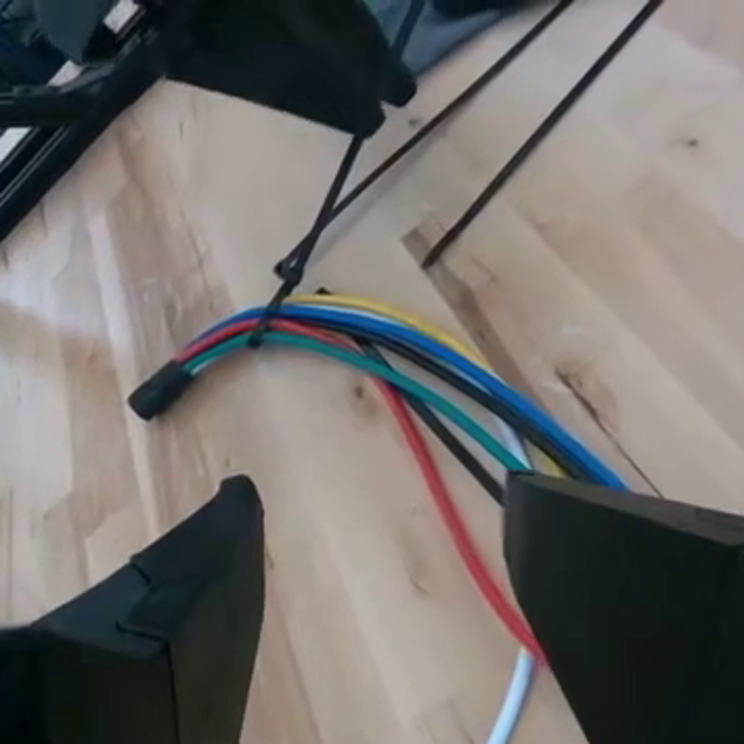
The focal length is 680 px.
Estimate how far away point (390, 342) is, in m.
0.28
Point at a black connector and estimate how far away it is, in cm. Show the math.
Position in the image: (164, 386)
Opposite edges: (137, 413), (183, 367)
Size in the image = √((183 - 137)² + (413 - 367)²) = 65 px
Real size ≈ 3.5 cm
Distance = focal length × real size / size in the image = 680 × 3.5 / 65 = 36.6 cm
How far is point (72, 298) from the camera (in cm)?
47.0
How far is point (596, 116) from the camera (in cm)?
27.0
